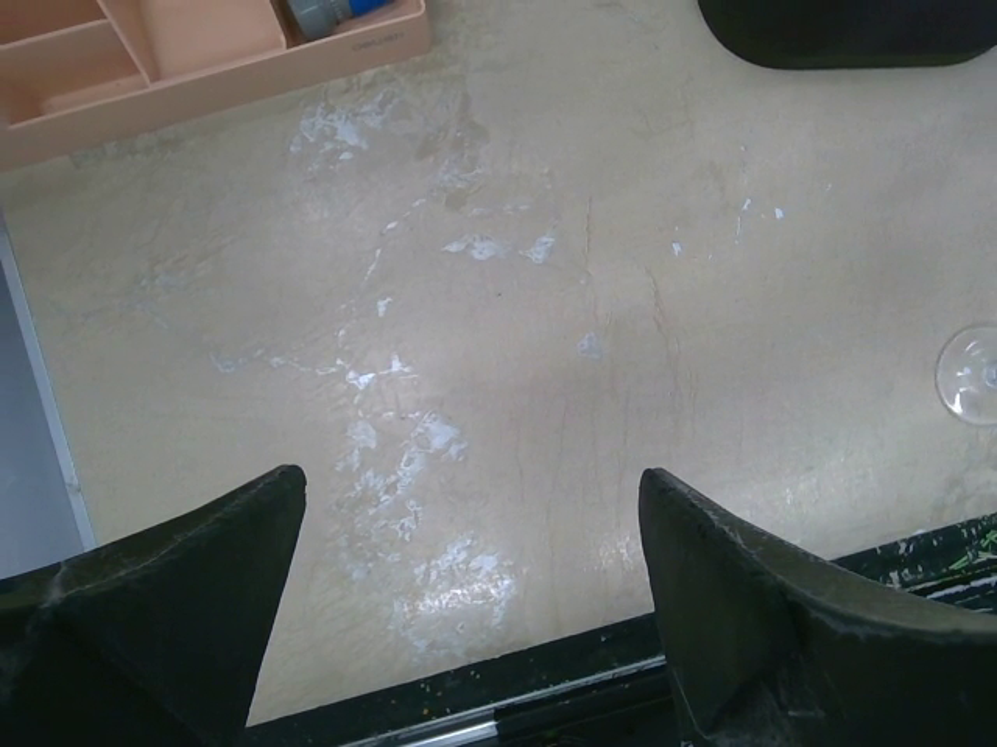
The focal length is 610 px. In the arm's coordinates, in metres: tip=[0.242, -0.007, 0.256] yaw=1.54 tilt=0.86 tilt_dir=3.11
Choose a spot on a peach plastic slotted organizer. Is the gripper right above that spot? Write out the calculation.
Peach plastic slotted organizer: at (95, 70)
Where the gripper would land: (486, 426)
Gap right in the image ≈ -0.226 m
Gap up in the image ≈ 0.206 m
Image right, in the arm's axes = (cos(yaw), sin(yaw)) = (cos(1.54), sin(1.54)) = (0.031, 1.000)
Image up, in the arm's axes = (-sin(yaw), cos(yaw)) = (-1.000, 0.031)
Move = gap right × image right + gap up × image up = -0.226 × (0.031, 1.000) + 0.206 × (-1.000, 0.031) = (-0.213, -0.220) m
Goal = tip + move = (0.242, -0.007) + (-0.213, -0.220) = (0.029, -0.227) m
Length of the move = √((-0.213)² + (-0.220)²) = 0.306 m
Lined up (within 0.02 m)? 0.306 ≥ 0.02, so no
